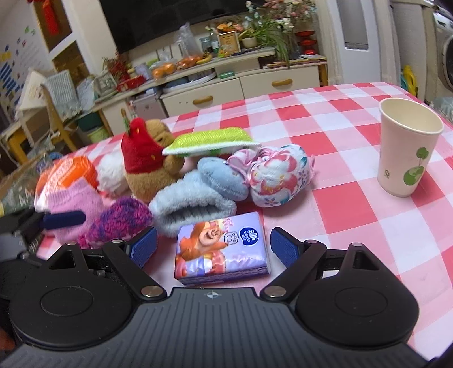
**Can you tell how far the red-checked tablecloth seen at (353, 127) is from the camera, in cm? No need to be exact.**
24 centimetres.

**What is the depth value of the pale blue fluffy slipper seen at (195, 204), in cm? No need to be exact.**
17 centimetres.

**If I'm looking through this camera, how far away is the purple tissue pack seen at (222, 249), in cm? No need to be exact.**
14 centimetres.

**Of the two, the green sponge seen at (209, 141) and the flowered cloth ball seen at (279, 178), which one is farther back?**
The green sponge.

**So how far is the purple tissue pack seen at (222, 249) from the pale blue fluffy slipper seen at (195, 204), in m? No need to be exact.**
0.05 metres.

